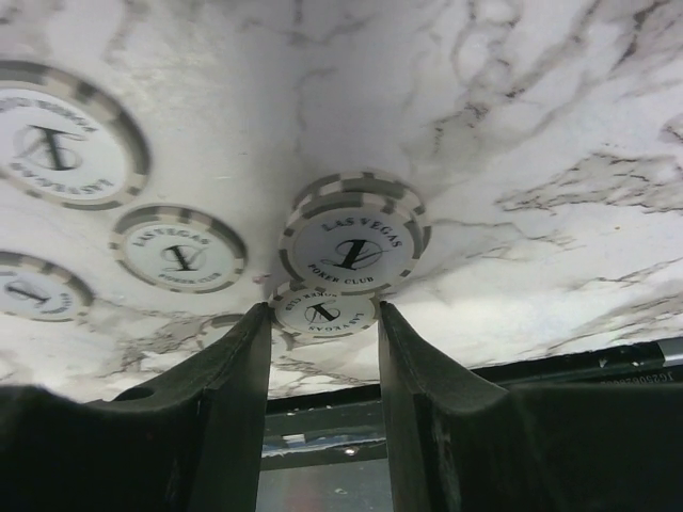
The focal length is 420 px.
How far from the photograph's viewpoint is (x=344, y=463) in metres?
0.346

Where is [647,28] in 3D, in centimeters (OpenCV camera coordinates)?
(5.9, -4.5, 8.1)

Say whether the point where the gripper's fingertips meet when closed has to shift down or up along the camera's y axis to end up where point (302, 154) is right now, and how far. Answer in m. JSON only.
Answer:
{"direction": "up", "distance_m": 0.045}

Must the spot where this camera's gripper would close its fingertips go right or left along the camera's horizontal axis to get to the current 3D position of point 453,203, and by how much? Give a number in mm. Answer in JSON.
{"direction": "right", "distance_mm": 36}

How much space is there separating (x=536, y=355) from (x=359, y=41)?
17.0cm

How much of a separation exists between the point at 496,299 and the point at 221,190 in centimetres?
10.7

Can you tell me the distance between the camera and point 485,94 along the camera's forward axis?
91 millimetres

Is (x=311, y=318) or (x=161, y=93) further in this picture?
(x=311, y=318)

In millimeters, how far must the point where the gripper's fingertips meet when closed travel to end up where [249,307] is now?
32

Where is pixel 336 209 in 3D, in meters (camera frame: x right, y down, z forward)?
(-0.002, -0.013, 0.109)

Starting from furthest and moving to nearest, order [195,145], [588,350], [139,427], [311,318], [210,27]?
[588,350], [311,318], [195,145], [210,27], [139,427]

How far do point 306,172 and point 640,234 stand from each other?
105 mm

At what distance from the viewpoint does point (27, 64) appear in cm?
8.4

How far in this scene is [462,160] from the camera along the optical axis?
4.16 inches

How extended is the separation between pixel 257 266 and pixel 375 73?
7.5 centimetres

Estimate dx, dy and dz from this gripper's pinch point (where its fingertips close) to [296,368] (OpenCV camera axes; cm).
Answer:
(-1.7, 3.4, 5.5)

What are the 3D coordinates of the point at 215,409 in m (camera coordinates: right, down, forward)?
(-0.023, 0.027, 0.073)

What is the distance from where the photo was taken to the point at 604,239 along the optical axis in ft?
0.429

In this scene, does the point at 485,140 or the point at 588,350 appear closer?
the point at 485,140

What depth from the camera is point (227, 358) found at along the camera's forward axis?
0.308ft

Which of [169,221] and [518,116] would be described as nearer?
[518,116]

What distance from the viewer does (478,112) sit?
0.311 feet

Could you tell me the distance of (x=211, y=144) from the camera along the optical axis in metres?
0.100

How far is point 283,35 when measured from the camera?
81 mm

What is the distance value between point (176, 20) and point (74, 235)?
7.8 centimetres

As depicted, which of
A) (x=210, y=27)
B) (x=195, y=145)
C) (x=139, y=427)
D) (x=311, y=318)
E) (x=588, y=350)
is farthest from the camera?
(x=588, y=350)

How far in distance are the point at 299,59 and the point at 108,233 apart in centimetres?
8.0
